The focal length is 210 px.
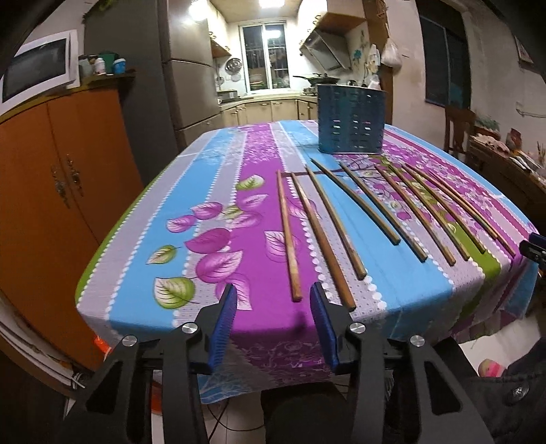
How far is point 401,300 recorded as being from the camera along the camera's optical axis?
0.135m

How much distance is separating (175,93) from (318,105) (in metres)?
0.728

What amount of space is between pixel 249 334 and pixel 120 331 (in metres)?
0.123

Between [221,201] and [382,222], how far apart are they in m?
0.201

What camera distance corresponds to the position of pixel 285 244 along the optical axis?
0.198m

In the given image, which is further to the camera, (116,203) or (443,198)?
(116,203)

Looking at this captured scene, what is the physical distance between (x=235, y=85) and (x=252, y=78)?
1.062ft

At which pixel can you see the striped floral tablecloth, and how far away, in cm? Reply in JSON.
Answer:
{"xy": [212, 218], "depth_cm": 24.6}

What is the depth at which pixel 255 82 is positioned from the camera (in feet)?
9.739

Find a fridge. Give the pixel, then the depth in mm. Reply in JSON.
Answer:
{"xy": [191, 85], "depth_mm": 814}

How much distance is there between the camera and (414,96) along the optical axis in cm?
116.4

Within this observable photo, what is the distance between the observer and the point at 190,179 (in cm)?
35.5

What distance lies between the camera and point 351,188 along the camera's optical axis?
10.79 inches

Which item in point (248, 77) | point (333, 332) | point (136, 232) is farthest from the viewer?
point (248, 77)

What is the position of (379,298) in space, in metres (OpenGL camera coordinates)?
(0.082, -0.050, -0.141)

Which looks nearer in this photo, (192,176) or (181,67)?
(192,176)

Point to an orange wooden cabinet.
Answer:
(51, 191)

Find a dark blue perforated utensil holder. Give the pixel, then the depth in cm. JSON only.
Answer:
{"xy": [351, 119], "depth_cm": 34.4}

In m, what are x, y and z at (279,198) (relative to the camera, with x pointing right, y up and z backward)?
(0.009, 0.043, -0.265)

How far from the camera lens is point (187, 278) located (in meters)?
0.174

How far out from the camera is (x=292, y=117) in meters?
2.865
